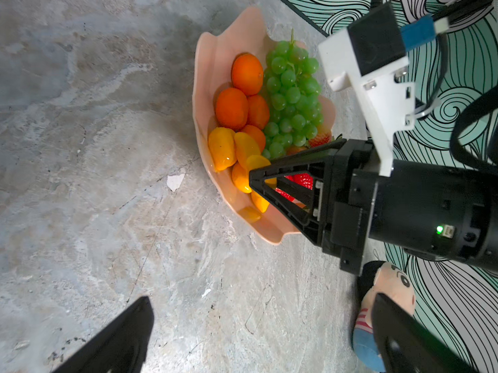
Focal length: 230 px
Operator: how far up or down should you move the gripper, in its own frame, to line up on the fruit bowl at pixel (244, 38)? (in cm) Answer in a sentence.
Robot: The up/down move of the end effector in its own frame that lines it up with the fruit bowl at pixel (244, 38) is 10.0 cm up.
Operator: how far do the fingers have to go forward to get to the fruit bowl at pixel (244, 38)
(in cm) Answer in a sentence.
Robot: Moving straight along its axis, the tool tip reaches the level of the fruit bowl at pixel (244, 38) after 23.7 cm.
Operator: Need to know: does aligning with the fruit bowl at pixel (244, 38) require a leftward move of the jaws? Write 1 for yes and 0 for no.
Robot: 1
